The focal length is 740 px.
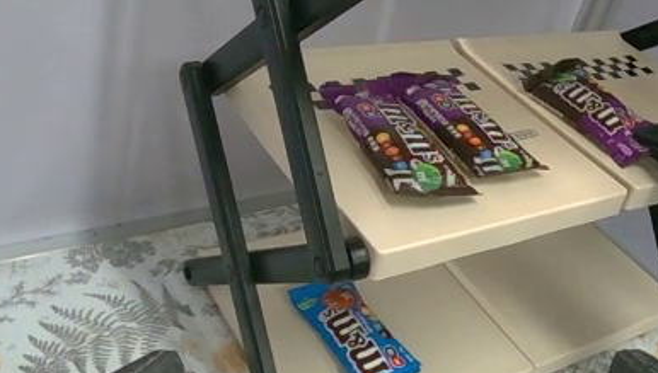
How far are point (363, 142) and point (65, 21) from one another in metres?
0.277

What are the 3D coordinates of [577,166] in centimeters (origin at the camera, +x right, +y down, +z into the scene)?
(18.9, -1.6, 54.6)

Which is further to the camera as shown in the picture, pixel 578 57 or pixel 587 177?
pixel 578 57

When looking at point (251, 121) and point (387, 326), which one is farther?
point (387, 326)

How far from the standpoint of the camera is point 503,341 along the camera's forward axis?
26.43 inches

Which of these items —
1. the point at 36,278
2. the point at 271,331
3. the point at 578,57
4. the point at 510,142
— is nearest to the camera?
the point at 510,142

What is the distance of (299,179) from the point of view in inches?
17.11

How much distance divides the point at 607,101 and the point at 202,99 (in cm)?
33.2

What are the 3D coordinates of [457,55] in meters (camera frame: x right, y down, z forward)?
(0.118, -0.118, 0.674)

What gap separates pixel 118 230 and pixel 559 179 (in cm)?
43.8

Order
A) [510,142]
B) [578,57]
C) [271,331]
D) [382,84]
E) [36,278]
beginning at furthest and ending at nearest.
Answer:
[578,57], [36,278], [271,331], [382,84], [510,142]

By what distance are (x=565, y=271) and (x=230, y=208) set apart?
0.398 meters

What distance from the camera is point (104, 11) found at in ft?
2.078

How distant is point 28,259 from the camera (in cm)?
69.5

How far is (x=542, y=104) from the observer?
0.626 meters

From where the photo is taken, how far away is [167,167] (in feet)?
2.471

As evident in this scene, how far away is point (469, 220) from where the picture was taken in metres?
0.464

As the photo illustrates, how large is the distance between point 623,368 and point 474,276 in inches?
24.30

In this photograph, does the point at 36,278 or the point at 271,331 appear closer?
the point at 271,331

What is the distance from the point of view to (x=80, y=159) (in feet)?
2.299

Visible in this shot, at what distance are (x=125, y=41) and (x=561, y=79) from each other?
0.377 metres

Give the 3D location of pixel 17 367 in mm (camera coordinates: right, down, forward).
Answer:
(-245, 144, 596)

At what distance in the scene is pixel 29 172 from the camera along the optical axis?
26.87 inches
